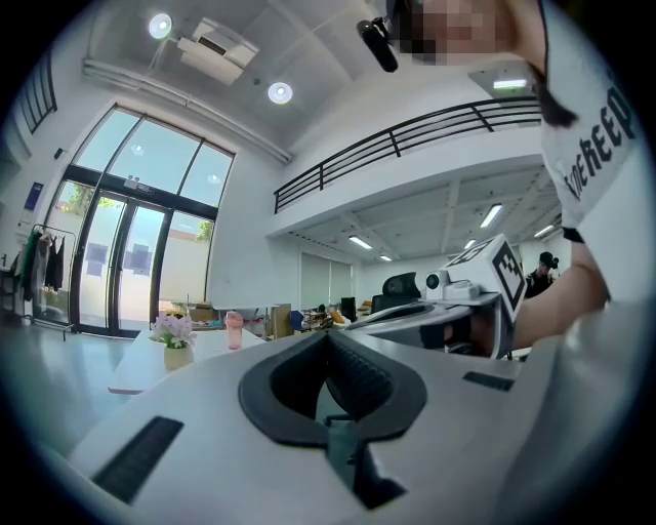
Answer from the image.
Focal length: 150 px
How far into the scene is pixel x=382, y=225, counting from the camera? 343.1 centimeters
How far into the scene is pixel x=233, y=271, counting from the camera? 289.0 centimeters
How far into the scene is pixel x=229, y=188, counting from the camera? 294.2 centimeters
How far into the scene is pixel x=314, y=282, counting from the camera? 488.1 centimeters
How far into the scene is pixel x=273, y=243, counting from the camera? 372.3 centimeters
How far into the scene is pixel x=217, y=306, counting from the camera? 242.0 centimeters
